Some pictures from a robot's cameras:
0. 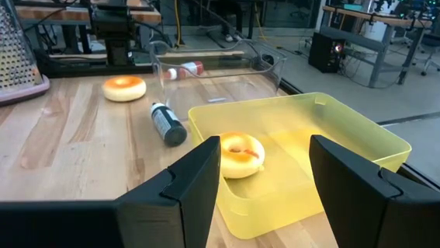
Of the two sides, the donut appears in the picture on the left.
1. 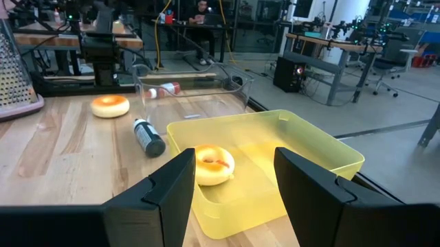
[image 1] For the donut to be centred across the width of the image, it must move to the right.
